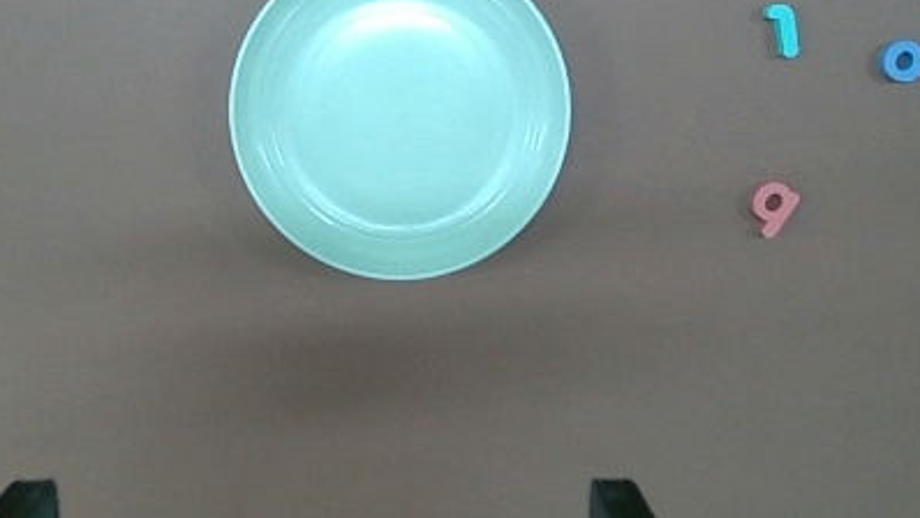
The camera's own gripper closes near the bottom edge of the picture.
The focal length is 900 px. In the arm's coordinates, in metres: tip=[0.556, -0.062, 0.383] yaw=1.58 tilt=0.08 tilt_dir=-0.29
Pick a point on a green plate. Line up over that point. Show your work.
Green plate: at (401, 102)
Spot straight below the gripper: (382, 158)
Offset right in the image ≈ 0.012 m
Offset up in the image ≈ 0.033 m
Image right, in the arm's axes = (cos(yaw), sin(yaw)) = (cos(1.58), sin(1.58)) = (-0.009, 1.000)
Image up, in the arm's axes = (-sin(yaw), cos(yaw)) = (-1.000, -0.009)
Move = offset right · image right + offset up · image up = 0.012 · (-0.009, 1.000) + 0.033 · (-1.000, -0.009) = (-0.033, 0.012) m
New position = tip + move = (0.556, -0.062) + (-0.033, 0.012) = (0.523, -0.050) m
Distance to move = √((-0.033)² + 0.012²) = 0.035 m
Lined up to begin with (within 0.02 m)? 0.035 ≥ 0.02, so no
